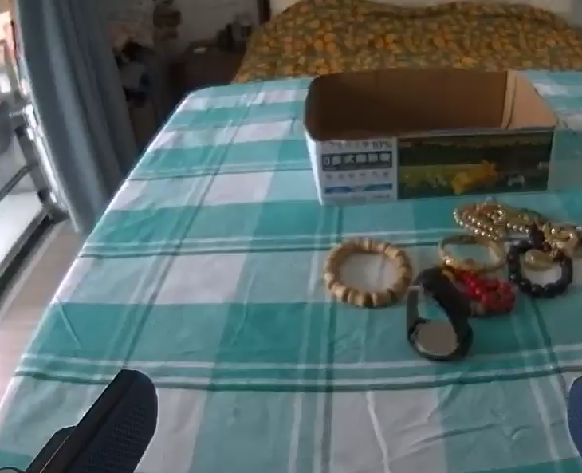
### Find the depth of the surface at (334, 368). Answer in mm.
365 millimeters

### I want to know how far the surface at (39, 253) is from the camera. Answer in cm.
198.4 centimeters

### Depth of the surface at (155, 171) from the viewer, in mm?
691 millimeters

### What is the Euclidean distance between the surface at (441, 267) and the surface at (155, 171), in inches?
17.3 inches

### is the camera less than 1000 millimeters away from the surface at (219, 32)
No

